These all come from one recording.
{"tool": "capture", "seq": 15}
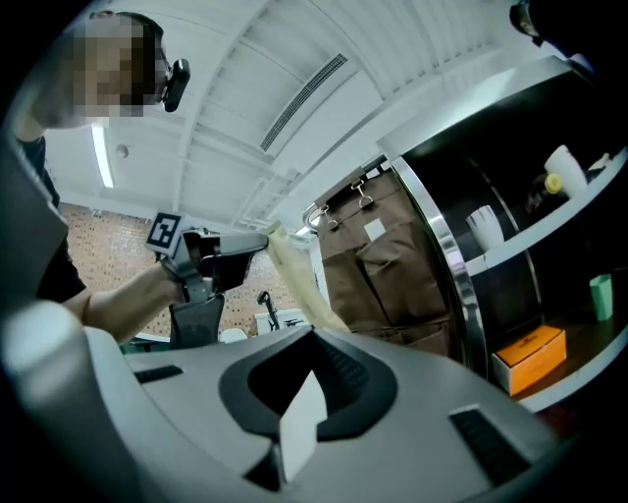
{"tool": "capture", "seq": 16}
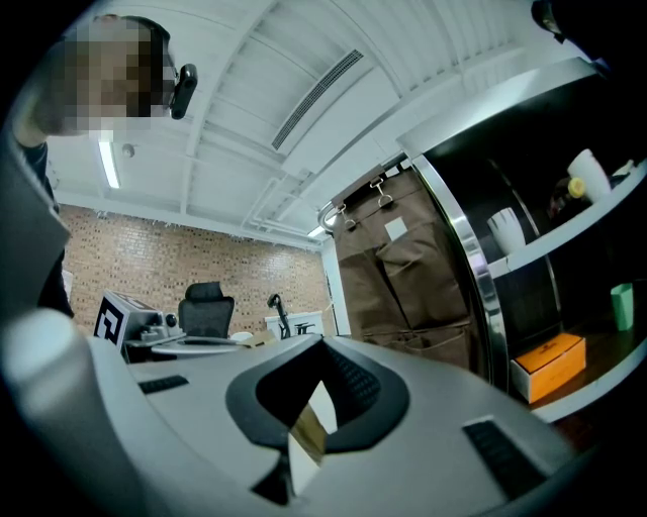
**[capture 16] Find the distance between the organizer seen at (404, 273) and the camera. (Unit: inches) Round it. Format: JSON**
{"value_in": 9}

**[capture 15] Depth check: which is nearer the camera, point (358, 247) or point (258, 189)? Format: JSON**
{"value": "point (358, 247)"}

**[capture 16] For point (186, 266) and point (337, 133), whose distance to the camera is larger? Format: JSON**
{"value": "point (186, 266)"}

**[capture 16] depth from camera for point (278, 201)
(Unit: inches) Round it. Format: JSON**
{"value_in": 109}

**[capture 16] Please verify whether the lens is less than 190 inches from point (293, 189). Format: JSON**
{"value": true}

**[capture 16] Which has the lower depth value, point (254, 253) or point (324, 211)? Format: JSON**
{"value": "point (324, 211)"}

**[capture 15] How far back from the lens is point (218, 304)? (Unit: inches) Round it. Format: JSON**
{"value_in": 44}

